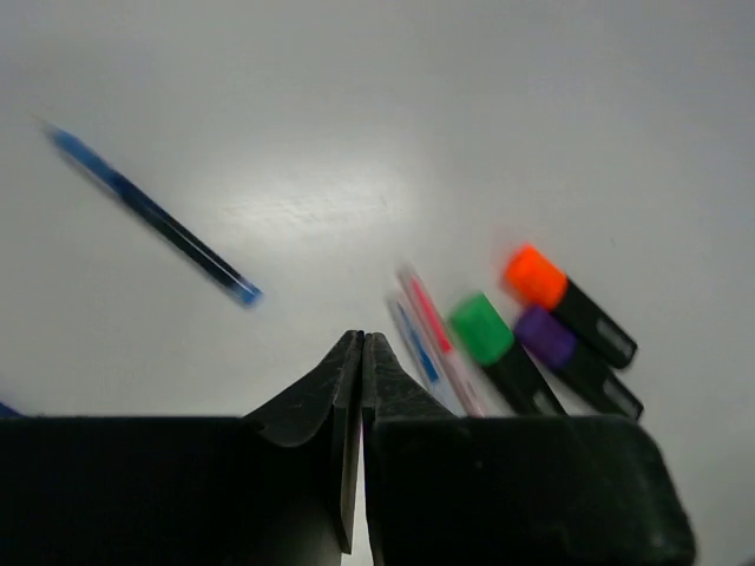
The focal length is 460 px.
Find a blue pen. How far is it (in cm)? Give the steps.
Location: (148, 212)
Edges: (47, 125), (254, 299)
Size in the image = sqrt((254 - 47)^2 + (299 - 125)^2) = 270 px
Actual size: about 12.1 cm
Distance = focal length * actual size / size in the image = 460 * 12.1 / 270 = 20.6 cm
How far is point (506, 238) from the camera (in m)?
0.283
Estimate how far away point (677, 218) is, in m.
0.338
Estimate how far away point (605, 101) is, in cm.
32.8
